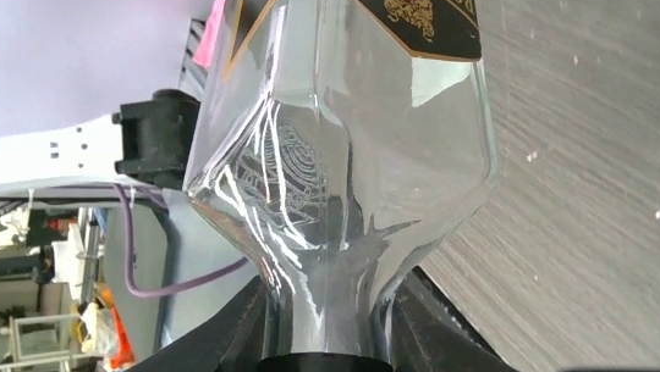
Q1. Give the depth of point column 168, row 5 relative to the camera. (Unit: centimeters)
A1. 75.9 centimetres

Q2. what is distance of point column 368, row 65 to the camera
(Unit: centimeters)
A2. 11.1 centimetres

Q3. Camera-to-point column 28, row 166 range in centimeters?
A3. 49.6 centimetres

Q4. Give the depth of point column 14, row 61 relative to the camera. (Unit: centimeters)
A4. 70.1 centimetres

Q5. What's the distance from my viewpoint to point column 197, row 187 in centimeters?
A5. 11.8 centimetres

